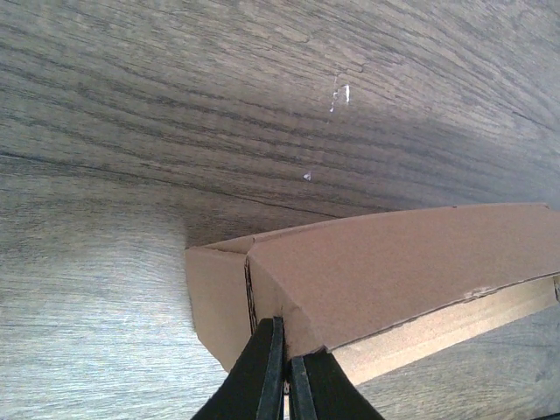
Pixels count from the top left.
| gap fingertips the box located at x=383, y=289 | 0.03 meters |
